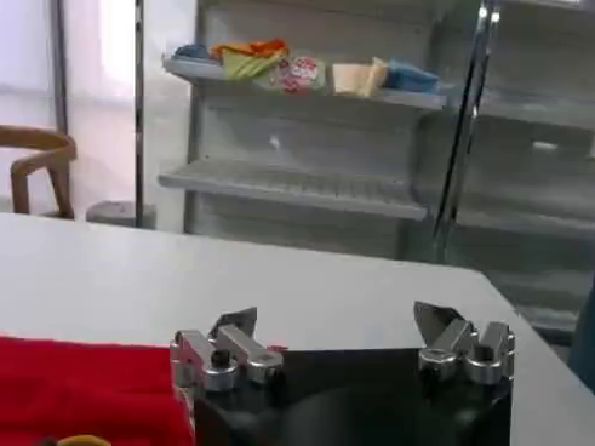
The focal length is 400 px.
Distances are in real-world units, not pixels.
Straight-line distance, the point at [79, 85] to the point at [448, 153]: 6 ft.
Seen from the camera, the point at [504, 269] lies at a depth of 5 ft.
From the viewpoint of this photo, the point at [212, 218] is 6 ft away.
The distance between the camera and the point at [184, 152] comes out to 5 ft.
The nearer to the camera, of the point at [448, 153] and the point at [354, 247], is the point at [448, 153].
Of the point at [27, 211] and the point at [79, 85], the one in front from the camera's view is the point at [27, 211].
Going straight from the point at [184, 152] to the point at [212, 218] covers 1 ft.
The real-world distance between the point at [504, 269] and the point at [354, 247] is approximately 2 ft.
